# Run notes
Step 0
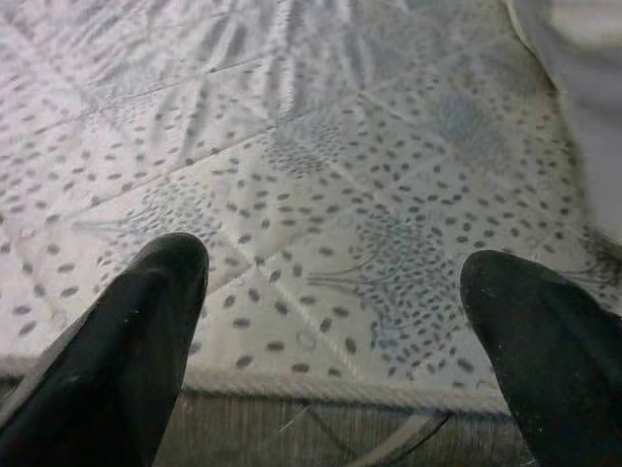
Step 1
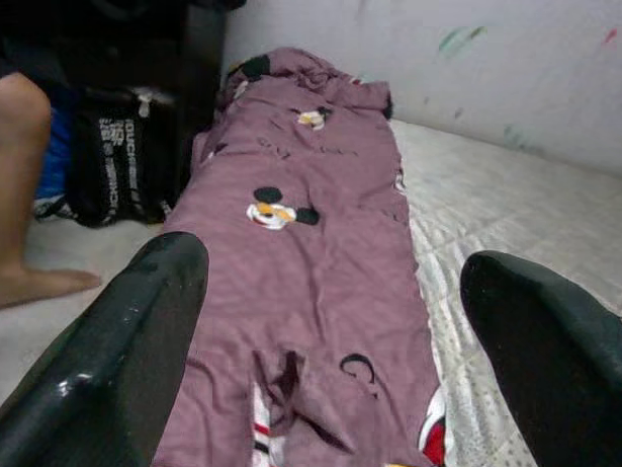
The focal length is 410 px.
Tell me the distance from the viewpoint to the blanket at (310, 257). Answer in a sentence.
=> The depth is 637 millimetres.
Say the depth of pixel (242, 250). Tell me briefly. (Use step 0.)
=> Estimated at 255 millimetres.
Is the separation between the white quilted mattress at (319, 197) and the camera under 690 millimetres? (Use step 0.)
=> yes
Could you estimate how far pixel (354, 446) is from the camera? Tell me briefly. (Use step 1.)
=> Depth: 302 millimetres.
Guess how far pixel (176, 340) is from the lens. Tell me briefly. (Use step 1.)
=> Maybe 82 millimetres.
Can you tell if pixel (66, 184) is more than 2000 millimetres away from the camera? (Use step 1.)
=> no
